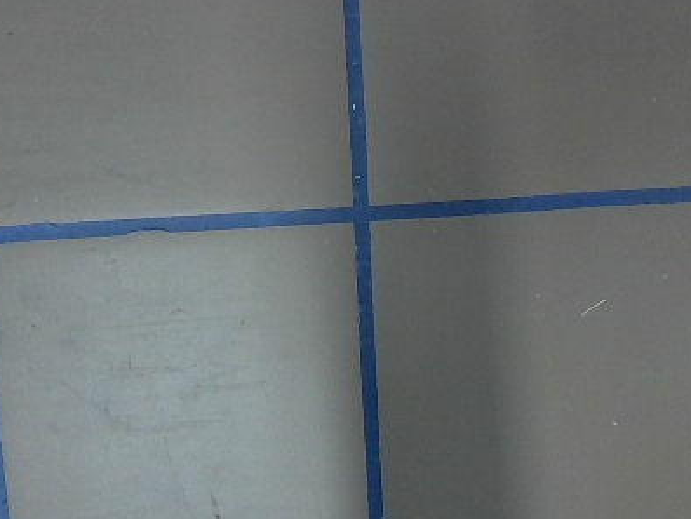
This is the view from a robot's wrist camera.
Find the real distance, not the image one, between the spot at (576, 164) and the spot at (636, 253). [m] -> about 0.070 m
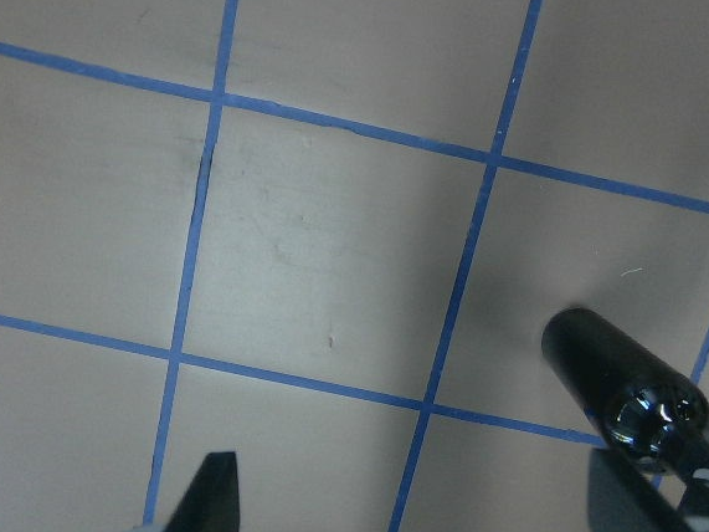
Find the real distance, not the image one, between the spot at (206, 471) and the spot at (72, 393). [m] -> about 0.481 m
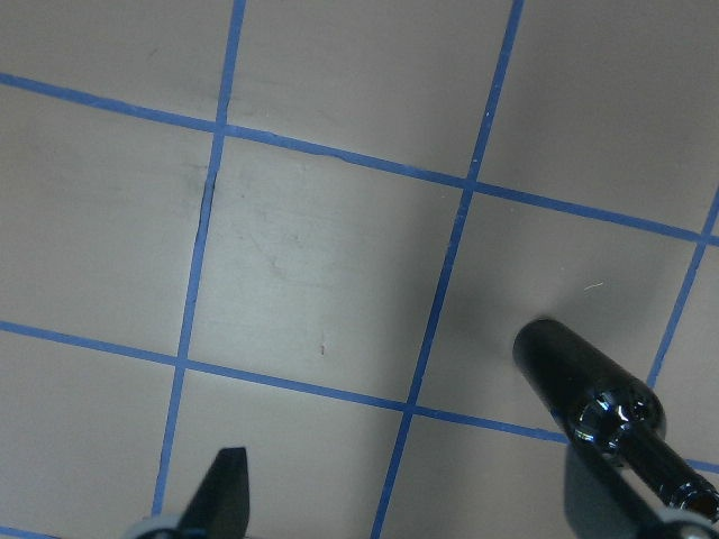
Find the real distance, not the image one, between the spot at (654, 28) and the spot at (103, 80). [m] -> about 0.504 m
